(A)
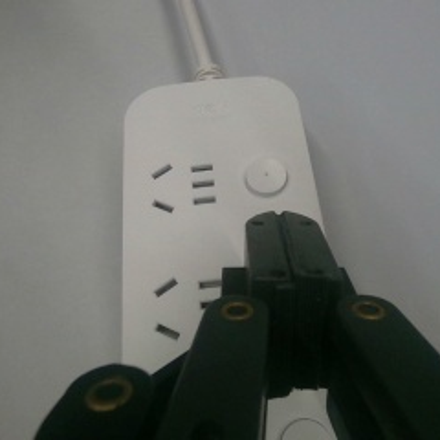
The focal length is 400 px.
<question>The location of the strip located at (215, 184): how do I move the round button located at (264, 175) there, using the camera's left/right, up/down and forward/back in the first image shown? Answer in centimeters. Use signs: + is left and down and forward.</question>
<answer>+1.7, +0.3, +0.1</answer>
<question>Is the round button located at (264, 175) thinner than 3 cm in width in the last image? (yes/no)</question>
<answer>yes</answer>
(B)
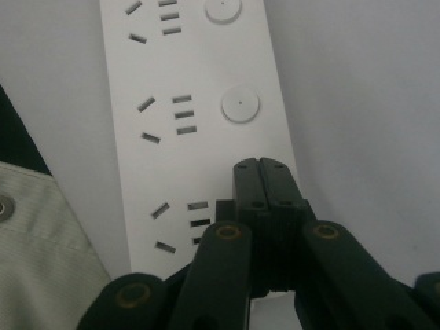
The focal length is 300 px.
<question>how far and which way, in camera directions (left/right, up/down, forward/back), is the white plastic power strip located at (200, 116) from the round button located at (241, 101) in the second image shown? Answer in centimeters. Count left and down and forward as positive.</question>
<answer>+1.6, +0.6, +0.2</answer>
